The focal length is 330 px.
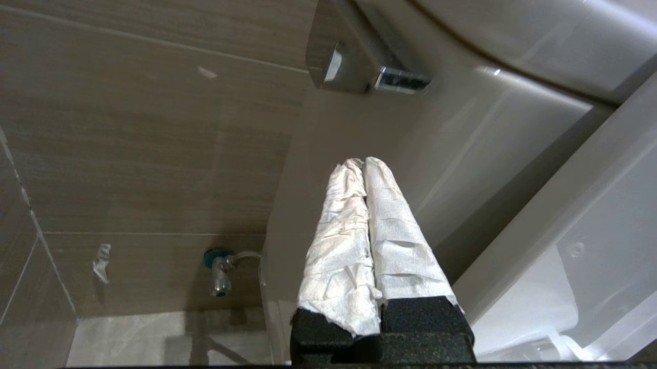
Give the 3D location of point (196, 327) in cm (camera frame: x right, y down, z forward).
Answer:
(-26.7, 27.9, 66.8)

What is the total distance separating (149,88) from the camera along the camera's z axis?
1.134ft

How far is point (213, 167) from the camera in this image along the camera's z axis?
437 mm

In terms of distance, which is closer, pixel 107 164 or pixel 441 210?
pixel 441 210

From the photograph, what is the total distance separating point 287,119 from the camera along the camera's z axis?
0.407 meters

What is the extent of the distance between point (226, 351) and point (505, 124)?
682mm

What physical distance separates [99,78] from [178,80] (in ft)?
0.241

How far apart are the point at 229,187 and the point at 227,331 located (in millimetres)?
369

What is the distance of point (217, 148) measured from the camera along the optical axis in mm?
417

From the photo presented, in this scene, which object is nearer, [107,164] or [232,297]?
[107,164]

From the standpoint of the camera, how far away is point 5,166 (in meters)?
0.355

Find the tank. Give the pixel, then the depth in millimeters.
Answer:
(462, 127), 135 millimeters

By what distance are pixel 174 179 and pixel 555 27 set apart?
1.420ft

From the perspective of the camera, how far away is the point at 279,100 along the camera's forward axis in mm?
387

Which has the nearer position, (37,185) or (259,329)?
(37,185)

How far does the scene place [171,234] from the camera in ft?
1.679

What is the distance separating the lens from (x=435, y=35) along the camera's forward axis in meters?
0.131

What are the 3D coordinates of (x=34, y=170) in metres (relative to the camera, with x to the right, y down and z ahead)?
(-0.341, -0.023, 0.380)
